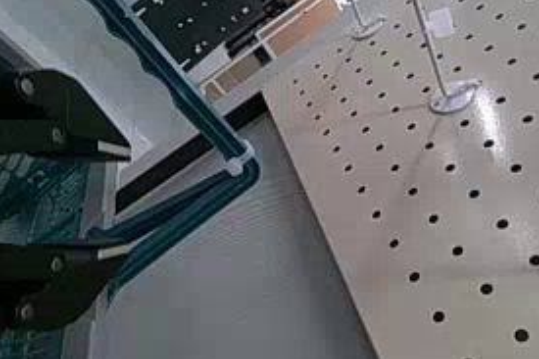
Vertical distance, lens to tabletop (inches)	10
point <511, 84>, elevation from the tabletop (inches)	1
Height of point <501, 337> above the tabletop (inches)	1
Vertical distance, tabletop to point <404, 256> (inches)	1
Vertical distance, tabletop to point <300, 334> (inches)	0
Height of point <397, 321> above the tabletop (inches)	1
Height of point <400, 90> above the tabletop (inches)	1
